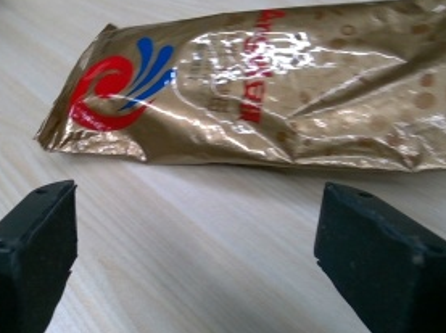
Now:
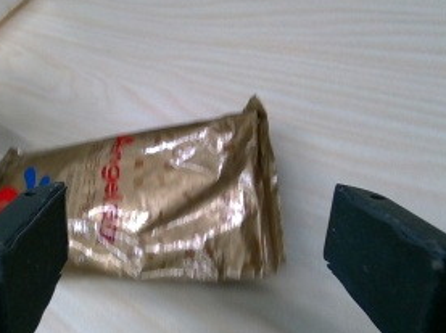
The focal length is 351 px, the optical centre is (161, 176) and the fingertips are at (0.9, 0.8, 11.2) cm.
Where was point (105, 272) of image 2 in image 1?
[245, 155]
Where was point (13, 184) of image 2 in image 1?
[123, 53]
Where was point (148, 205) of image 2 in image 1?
[306, 85]
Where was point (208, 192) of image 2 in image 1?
[394, 74]
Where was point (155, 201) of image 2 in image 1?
[316, 82]
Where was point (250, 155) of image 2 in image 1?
out of view
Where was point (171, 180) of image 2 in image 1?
[339, 60]
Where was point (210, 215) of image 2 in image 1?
[398, 100]
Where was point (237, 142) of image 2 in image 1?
[433, 23]
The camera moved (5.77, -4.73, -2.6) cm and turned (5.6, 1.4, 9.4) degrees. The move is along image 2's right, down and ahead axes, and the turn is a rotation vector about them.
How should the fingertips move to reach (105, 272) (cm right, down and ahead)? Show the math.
In image 1: (245, 155)
Lens distortion: small
With the camera's turn undone = (245, 155) rotated by (-5.6, -1.4, -9.4) degrees = (234, 177)
Parallax in x = 234 - 105 = 129 px
Pixels from centre = 234 - 161 = 73 px
Depth = (focal length · move right - pixels from centre · move ahead) / parallax = (351 · 5.77 - 73 · (-2.6)) / 129 = (2025.27 - (-189.8)) / 129 = 2215.07 / 129 = 17.2 cm
Right of the camera = (x - centre x) · depth / focal length = (105 - 161) · 17.2 / 351 = -2.7 cm
Down from the camera = (y - centre y) · depth / focal length = (272 - 176) · 17.2 / 351 = 4.7 cm
From the fingertips = (right, down, depth) - fingertips = (-2.7, 4.7, 17.2) - (0.9, 0.8, 11.2) = (-3.6, 3.9, 6.0) cm
Would the fingertips close on that exact spot? no
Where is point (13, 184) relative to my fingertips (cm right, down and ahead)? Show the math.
In image 1: (123, 53)
Lens distortion: small
With the camera's turn undone = (123, 53) rotated by (-5.6, -1.4, -9.4) degrees = (99, 98)
Parallax in x = 99 - 13 = 86 px
Pixels from centre = 99 - 161 = -62 px
Depth = (focal length · move right - pixels from centre · move ahead) / parallax = (351 · 5.77 - (-62) · (-2.6)) / 86 = (2025.27 - 161.2) / 86 = 1864.07 / 86 = 21.7 cm
Right of the camera = (x - centre x) · depth / focal length = (13 - 161) · 21.7 / 351 = -9.1 cm
Down from the camera = (y - centre y) · depth / focal length = (184 - 176) · 21.7 / 351 = 0.5 cm
From the fingertips = (right, down, depth) - fingertips = (-9.1, 0.5, 21.7) - (0.9, 0.8, 11.2) = (-10.0, -0.3, 10.5) cm
Would the fingertips close on that exact spot? no
